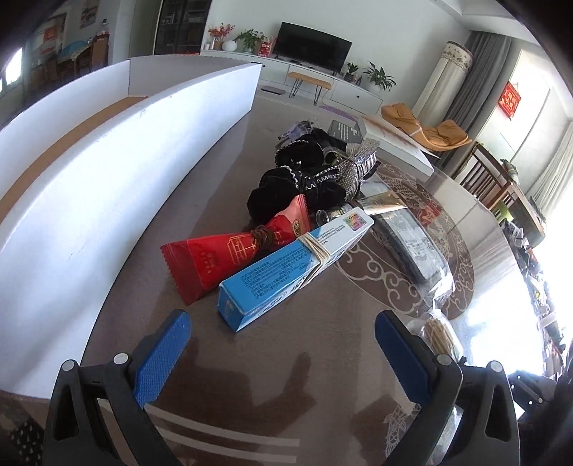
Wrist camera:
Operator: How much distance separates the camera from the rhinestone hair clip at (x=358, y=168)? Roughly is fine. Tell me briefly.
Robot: 230 millimetres or so.
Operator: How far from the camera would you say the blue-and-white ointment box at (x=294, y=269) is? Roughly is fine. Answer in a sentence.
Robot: That's 139 millimetres.
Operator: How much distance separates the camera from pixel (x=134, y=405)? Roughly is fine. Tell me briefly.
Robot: Approximately 41 millimetres.
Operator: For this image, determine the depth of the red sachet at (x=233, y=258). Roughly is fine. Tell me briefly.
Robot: Depth: 152 millimetres.
